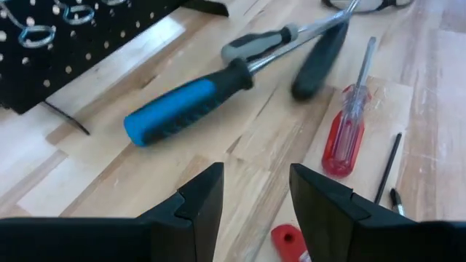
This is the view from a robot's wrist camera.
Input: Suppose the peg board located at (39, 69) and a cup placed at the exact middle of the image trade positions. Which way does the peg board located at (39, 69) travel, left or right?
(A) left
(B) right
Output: B
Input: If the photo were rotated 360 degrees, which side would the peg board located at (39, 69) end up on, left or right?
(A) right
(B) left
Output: B
